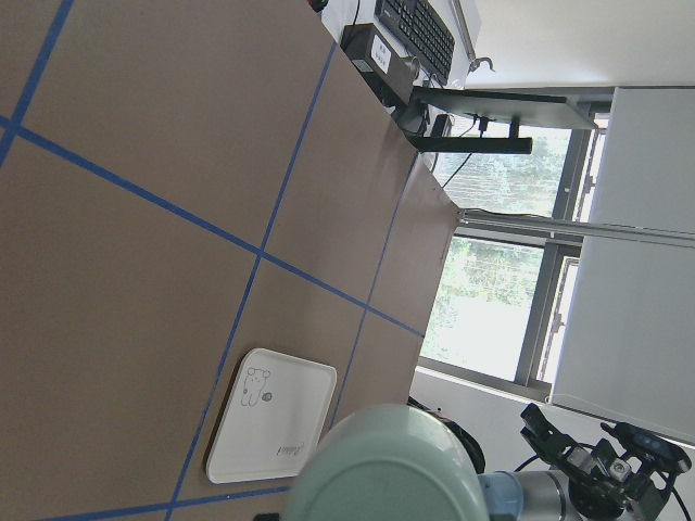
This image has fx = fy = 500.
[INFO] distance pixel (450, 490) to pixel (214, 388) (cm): 67.2
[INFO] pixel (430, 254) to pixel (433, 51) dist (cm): 57.3
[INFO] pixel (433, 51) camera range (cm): 142.1
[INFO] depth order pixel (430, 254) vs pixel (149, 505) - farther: pixel (430, 254)
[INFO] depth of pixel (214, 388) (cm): 77.6
